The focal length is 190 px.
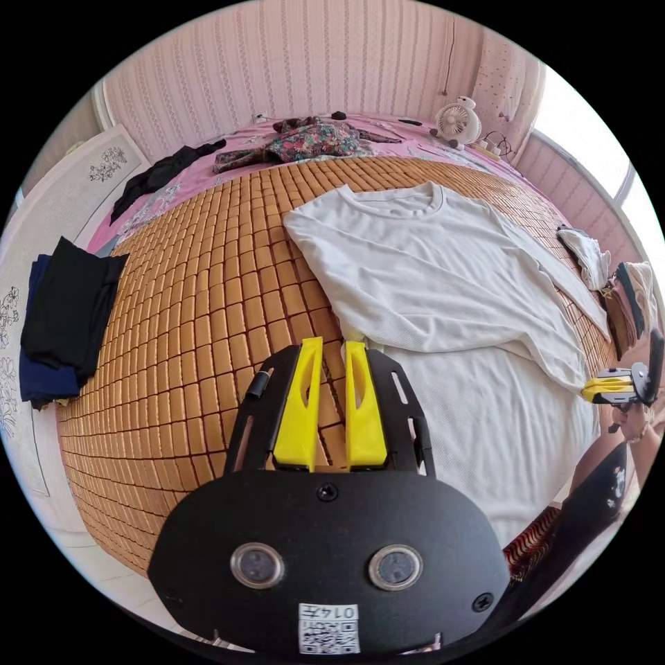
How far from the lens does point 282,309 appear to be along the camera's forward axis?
201mm

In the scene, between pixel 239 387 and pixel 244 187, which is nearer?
pixel 239 387

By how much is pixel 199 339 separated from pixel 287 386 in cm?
17.0

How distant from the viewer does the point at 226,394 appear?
0.556 feet

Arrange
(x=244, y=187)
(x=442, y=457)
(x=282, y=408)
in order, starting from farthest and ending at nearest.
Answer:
(x=244, y=187) → (x=442, y=457) → (x=282, y=408)

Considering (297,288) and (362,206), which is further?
(362,206)

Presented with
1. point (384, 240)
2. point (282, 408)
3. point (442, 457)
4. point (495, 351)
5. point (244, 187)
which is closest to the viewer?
point (282, 408)

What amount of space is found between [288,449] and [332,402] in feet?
0.356

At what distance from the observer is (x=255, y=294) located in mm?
208

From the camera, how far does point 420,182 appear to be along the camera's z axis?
1.048 feet

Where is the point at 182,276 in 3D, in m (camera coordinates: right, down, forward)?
(-0.225, -0.090, 0.224)

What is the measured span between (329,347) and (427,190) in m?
0.365

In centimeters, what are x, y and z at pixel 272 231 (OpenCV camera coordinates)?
(-9.1, -15.5, 24.7)

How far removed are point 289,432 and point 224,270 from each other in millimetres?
238

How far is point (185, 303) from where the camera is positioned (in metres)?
0.207

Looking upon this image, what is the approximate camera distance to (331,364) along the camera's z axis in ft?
0.594

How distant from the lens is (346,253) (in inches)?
8.83

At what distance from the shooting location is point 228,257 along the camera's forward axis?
230 millimetres

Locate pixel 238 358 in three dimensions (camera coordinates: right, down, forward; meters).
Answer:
(-0.099, 0.020, 0.183)

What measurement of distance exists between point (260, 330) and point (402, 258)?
0.631 feet

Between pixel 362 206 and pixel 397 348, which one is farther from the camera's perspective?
pixel 362 206

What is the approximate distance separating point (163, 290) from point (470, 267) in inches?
17.85

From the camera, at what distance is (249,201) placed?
11.14 inches
